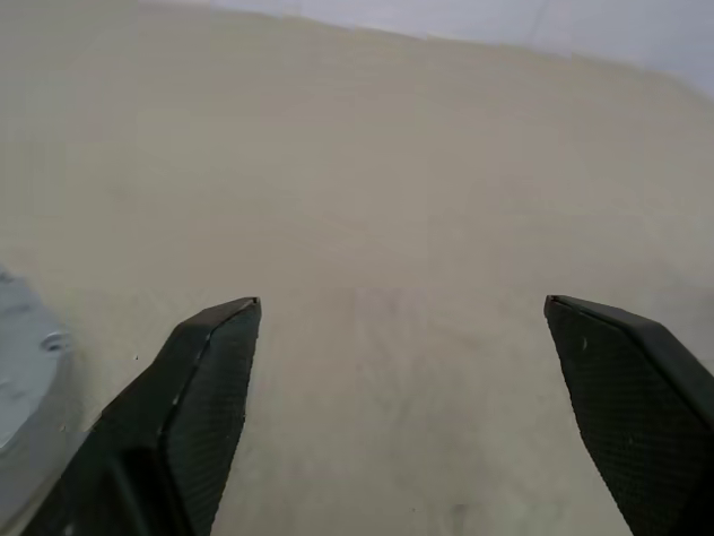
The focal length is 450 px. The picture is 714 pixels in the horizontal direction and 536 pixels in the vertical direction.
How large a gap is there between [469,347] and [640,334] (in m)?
0.13

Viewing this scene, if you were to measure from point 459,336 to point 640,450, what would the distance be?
132mm

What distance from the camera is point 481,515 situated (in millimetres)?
141

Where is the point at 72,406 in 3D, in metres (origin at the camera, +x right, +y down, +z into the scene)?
(-0.092, 0.045, 0.140)

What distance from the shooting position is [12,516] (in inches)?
4.62

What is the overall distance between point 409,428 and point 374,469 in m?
0.02

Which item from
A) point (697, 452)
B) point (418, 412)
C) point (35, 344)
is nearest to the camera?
point (697, 452)

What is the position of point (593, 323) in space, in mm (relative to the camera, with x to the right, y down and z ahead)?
(45, 11, 82)

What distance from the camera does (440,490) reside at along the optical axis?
0.472 ft

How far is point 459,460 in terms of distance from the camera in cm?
15.3

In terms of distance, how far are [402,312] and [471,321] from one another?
34 millimetres

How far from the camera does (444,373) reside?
18.2 centimetres

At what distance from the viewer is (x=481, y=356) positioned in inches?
7.57

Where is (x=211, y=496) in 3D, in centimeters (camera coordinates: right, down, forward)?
(-2.3, 3.7, 6.9)

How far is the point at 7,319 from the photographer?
0.14 meters

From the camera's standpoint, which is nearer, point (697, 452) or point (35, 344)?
point (697, 452)

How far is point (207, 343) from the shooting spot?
7.0 cm

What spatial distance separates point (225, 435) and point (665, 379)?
71 millimetres

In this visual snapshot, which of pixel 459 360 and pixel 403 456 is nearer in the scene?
pixel 403 456

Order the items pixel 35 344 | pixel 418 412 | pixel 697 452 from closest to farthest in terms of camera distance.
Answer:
pixel 697 452 < pixel 35 344 < pixel 418 412

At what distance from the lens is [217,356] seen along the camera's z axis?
73mm

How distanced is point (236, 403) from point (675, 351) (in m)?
0.07
